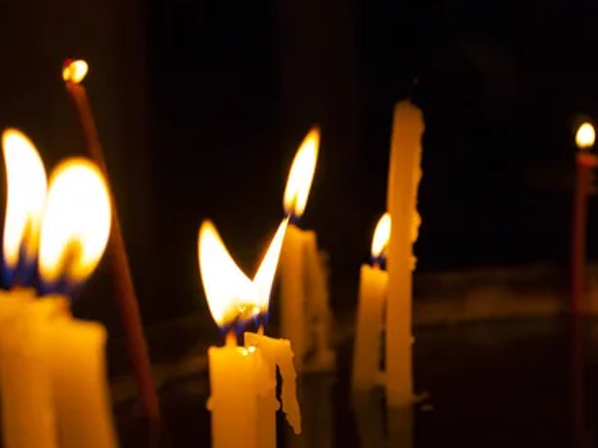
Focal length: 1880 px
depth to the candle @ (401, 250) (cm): 61.6
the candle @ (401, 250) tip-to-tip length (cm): 10.1
